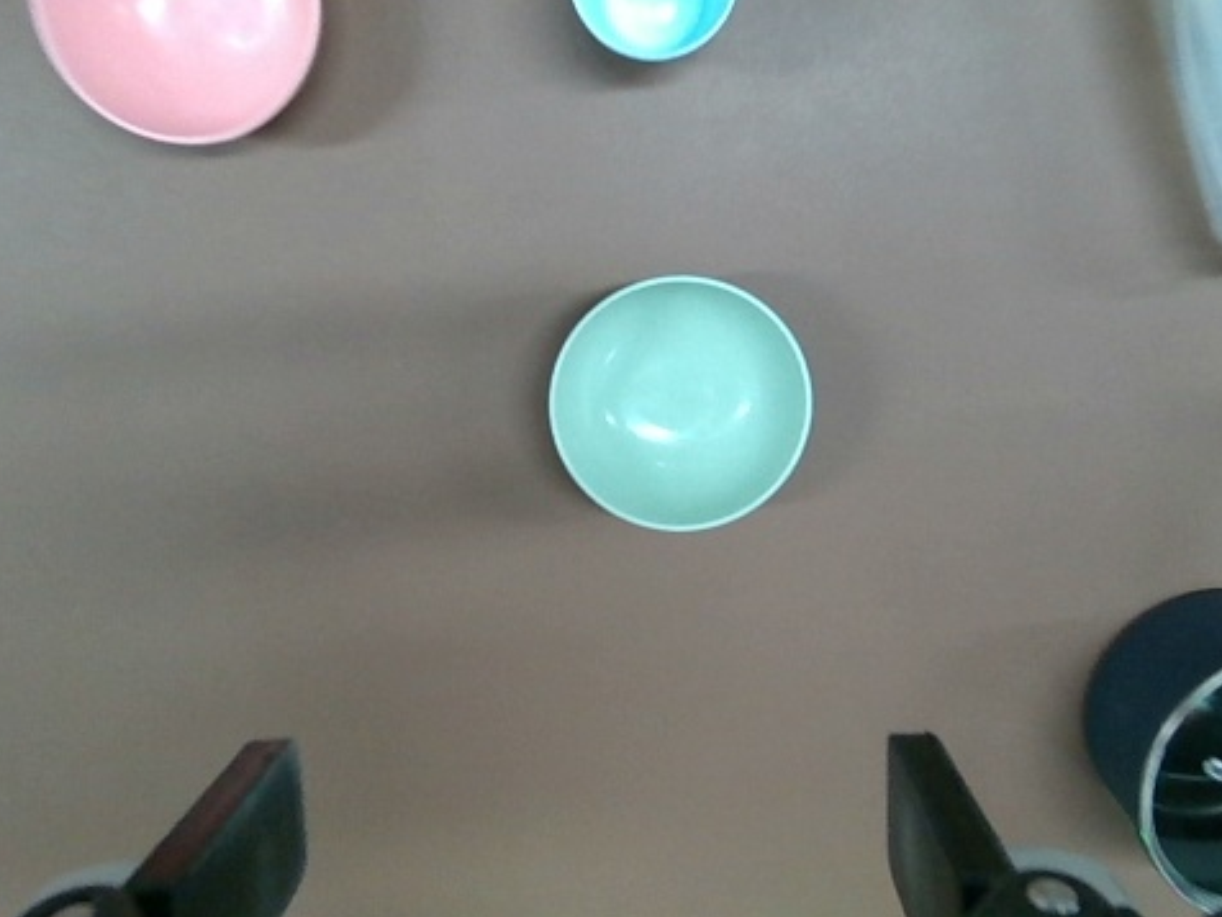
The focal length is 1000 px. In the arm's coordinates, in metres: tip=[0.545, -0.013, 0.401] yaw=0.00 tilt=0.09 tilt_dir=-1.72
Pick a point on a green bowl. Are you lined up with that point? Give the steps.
Green bowl: pixel (684, 384)
Spot straight below the gripper: (645, 354)
Error right in the image ≈ 0.020 m
Error up in the image ≈ -0.018 m
Image right, in the arm's axes = (cos(yaw), sin(yaw)) = (cos(0.00), sin(0.00)) = (1.000, 0.000)
Image up, in the arm's axes = (-sin(yaw), cos(yaw)) = (0.000, 1.000)
Move = error right · image right + error up · image up = 0.020 · (1.000, 0.000) + (-0.018) · (0.000, 1.000) = (0.020, -0.018) m
Goal = tip + move = (0.545, -0.013) + (0.020, -0.018) = (0.565, -0.031) m
Distance to move = √(0.020² + (-0.018)²) = 0.027 m
Lined up (within 0.02 m)? 0.027 ≥ 0.02, so no
